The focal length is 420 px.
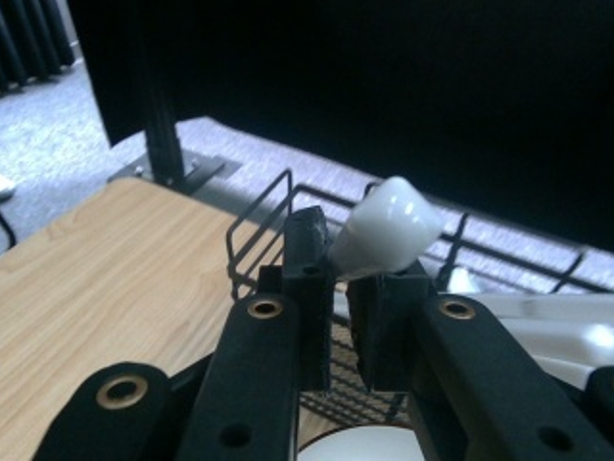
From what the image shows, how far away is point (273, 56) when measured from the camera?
1226mm

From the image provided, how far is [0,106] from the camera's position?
1813mm

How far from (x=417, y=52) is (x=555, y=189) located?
487mm

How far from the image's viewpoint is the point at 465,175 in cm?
114.9

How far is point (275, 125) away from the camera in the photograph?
1.371m

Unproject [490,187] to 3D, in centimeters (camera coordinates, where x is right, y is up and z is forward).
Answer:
(49.4, 11.7, 113.4)

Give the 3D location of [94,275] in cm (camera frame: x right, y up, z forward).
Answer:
(-18.6, -4.0, 36.1)

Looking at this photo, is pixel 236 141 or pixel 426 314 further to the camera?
pixel 236 141

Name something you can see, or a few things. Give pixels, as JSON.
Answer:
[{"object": "white ceramic spoon", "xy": [384, 231]}]

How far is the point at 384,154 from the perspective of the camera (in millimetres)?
1229

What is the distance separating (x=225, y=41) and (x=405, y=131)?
61.8 centimetres

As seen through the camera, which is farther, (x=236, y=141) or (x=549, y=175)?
(x=236, y=141)

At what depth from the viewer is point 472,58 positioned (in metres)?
0.976

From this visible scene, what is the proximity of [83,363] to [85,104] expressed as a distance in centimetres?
190.4

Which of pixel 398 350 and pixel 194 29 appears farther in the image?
pixel 194 29

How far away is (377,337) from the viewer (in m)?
0.081

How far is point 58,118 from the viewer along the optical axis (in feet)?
5.807

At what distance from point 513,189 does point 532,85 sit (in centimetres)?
27.2
